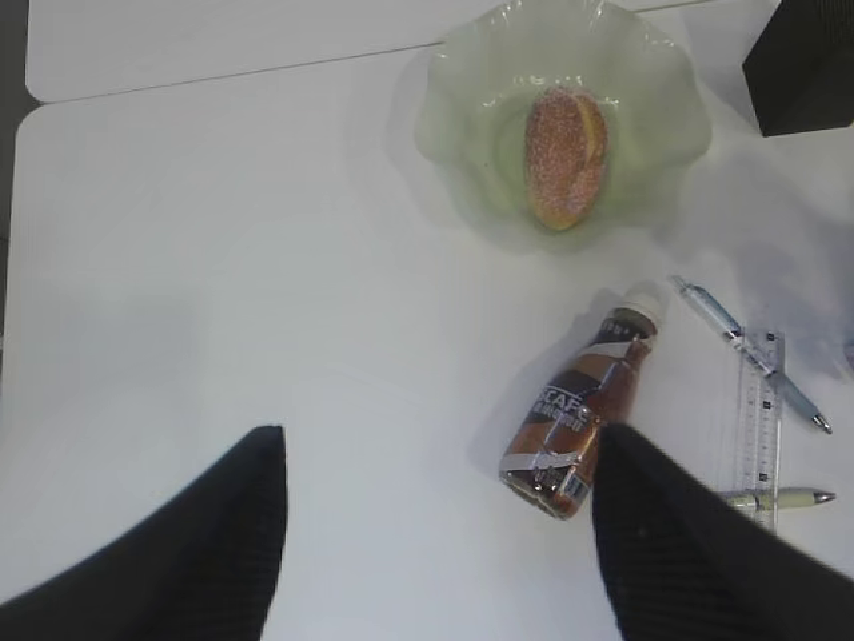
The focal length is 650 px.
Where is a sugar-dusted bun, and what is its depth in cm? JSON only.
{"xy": [567, 130], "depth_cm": 48.0}
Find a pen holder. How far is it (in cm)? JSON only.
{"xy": [798, 66], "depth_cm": 48.2}
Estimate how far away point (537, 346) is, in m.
0.498
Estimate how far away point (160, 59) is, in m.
0.603
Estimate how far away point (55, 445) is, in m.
0.500
